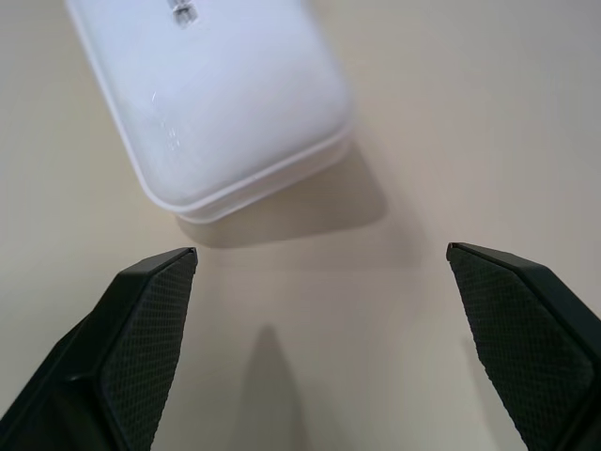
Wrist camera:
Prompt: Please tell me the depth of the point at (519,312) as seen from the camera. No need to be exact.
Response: 3 inches

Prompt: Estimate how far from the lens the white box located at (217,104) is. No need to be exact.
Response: 5 inches

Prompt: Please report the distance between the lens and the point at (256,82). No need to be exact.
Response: 5 inches

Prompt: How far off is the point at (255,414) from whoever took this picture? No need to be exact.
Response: 5 inches

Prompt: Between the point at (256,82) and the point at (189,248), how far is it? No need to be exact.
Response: 2 inches

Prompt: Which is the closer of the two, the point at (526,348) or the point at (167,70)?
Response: the point at (526,348)

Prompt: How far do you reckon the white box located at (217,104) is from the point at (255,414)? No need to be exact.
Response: 4 inches

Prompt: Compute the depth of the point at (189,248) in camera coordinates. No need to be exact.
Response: 4 inches

